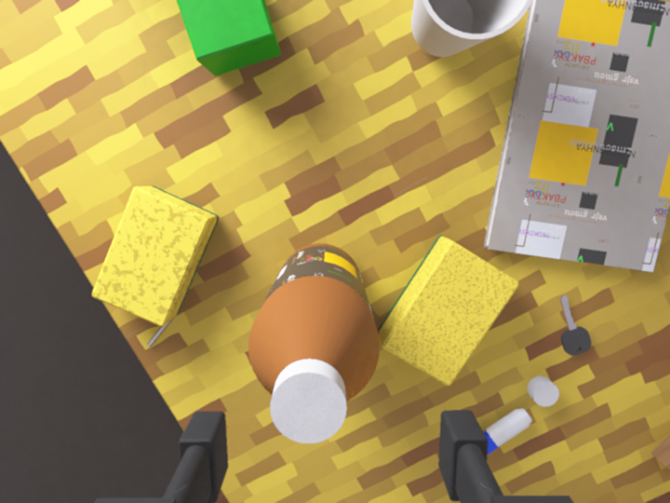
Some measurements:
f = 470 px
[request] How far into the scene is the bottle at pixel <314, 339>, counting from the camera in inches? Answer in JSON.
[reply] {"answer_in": 8.3}
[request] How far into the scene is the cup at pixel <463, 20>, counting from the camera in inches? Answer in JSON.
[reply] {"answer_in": 14.1}
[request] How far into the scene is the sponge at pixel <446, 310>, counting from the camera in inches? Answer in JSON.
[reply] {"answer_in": 14.1}
